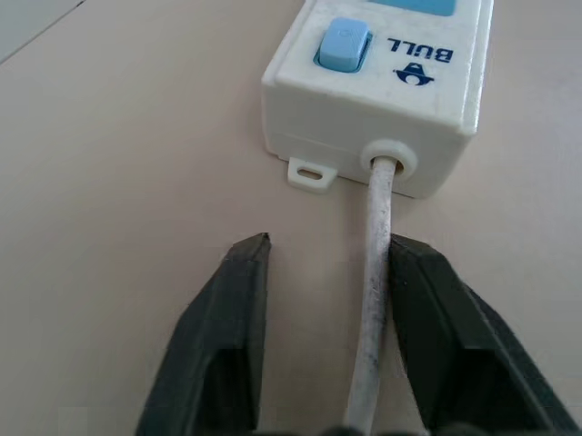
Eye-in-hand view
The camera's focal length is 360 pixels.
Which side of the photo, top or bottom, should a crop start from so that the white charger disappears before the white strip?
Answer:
Top
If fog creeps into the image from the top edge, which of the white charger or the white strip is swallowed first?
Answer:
The white charger
